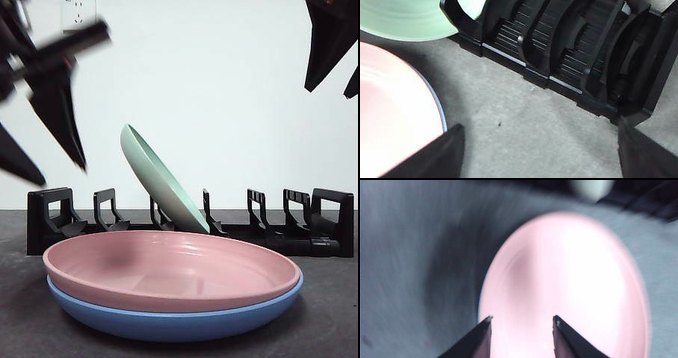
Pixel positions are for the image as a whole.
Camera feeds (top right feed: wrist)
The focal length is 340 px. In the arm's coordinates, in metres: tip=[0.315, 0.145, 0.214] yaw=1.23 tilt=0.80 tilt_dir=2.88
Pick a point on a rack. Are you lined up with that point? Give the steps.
Rack: pixel (571, 34)
Where the gripper would land if lowered vertically: (555, 177)
Gap right in the image ≈ 0.017 m
Gap up in the image ≈ 0.125 m
Image right, in the arm's axes = (cos(yaw), sin(yaw)) = (cos(1.23), sin(1.23)) = (0.334, 0.942)
Image up, in the arm's axes = (-sin(yaw), cos(yaw)) = (-0.942, 0.334)
Move = gap right × image right + gap up × image up = 0.017 × (0.334, 0.942) + 0.125 × (-0.942, 0.334) = (-0.112, 0.058) m
Goal = tip + move = (0.315, 0.145) + (-0.112, 0.058) = (0.203, 0.203) m
Length of the move = √((-0.112)² + 0.058²) = 0.126 m
Lined up (within 0.02 m)? 0.126 ≥ 0.02, so no
